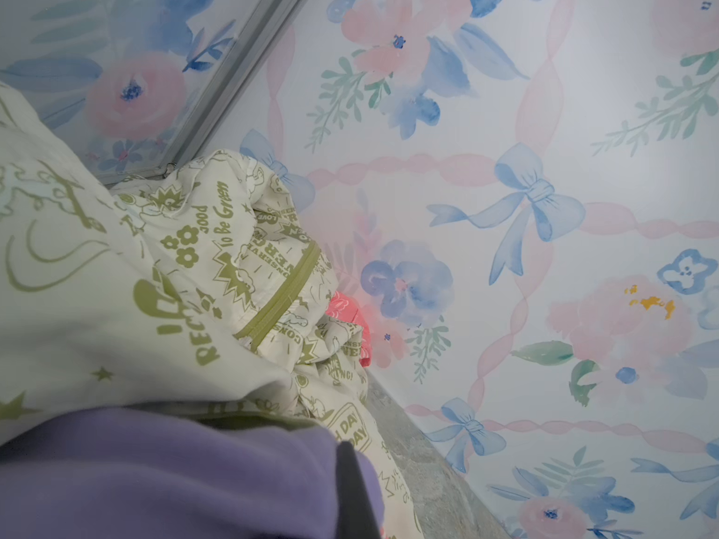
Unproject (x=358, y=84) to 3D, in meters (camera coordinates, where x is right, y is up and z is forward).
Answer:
(-0.005, 0.239, 0.446)

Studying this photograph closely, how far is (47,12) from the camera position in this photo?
0.717ft

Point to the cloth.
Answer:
[118,476]

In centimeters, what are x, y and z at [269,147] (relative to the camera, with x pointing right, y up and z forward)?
(-14.5, 18.0, 49.0)

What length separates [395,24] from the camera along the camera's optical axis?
0.418m

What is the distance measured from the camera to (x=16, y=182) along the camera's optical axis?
0.298 ft

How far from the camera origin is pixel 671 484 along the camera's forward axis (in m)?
0.596

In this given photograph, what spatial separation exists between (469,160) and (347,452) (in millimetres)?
450

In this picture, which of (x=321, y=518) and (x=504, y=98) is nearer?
(x=321, y=518)

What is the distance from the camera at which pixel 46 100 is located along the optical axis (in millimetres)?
264

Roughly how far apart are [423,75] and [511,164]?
0.540ft

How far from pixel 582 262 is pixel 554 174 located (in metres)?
0.130

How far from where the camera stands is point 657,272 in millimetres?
484

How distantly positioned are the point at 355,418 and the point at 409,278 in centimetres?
30.3

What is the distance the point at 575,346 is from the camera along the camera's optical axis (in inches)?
21.13

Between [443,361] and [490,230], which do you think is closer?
[490,230]

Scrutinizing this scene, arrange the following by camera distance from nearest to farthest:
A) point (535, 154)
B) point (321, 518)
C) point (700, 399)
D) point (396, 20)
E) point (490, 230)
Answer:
point (321, 518) → point (396, 20) → point (535, 154) → point (490, 230) → point (700, 399)

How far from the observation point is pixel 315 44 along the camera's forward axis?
43.5 cm
